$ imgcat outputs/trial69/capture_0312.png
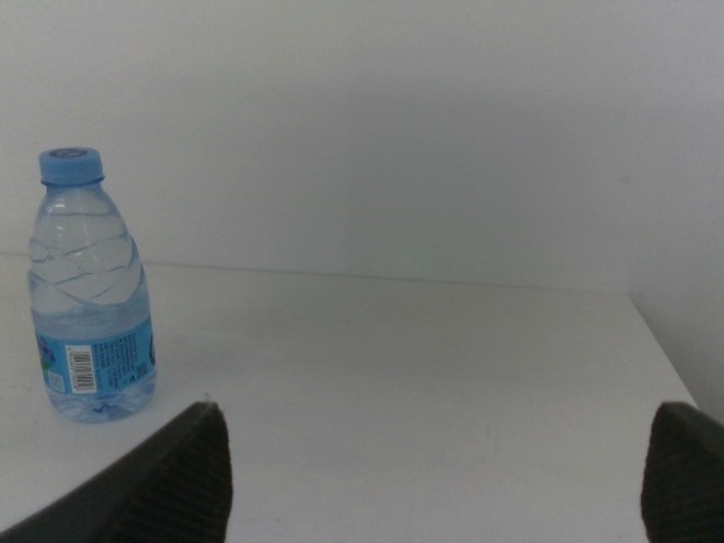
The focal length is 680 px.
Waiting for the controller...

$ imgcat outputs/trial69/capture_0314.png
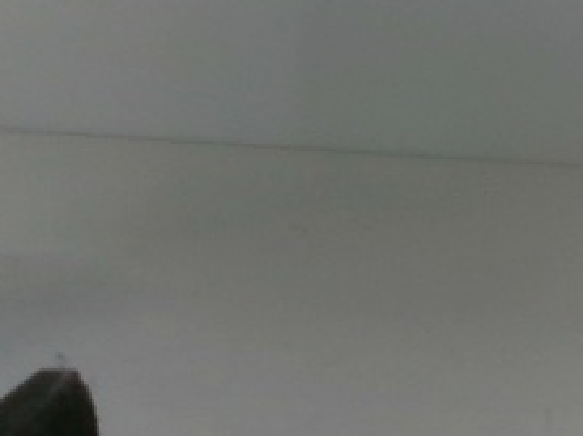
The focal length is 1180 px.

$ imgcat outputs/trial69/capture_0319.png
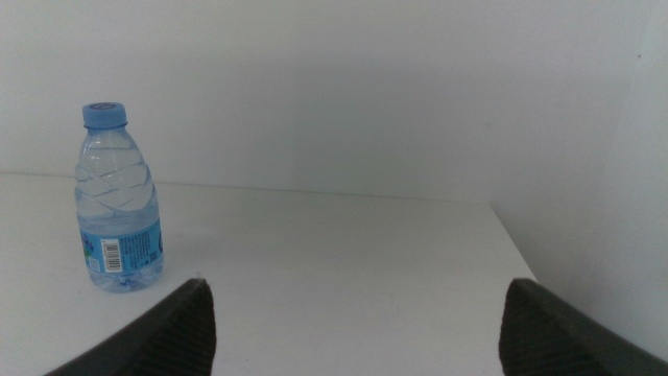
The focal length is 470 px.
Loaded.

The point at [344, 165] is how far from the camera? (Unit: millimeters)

approx. 641 mm

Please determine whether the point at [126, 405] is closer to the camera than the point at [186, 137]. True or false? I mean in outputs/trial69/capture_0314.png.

true

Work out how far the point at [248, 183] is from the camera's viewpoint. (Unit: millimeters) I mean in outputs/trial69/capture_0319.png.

approx. 656 mm

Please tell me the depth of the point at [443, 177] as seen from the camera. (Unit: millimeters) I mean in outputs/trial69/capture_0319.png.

approx. 644 mm

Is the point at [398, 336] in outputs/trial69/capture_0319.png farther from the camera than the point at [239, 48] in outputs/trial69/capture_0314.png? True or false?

false

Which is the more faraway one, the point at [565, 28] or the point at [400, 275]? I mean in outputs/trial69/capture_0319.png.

the point at [565, 28]

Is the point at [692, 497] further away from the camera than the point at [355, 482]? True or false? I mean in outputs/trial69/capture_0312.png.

false

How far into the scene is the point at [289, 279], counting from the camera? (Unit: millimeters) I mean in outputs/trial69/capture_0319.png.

approx. 463 mm

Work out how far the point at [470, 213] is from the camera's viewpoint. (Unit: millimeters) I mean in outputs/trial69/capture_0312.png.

approx. 624 mm

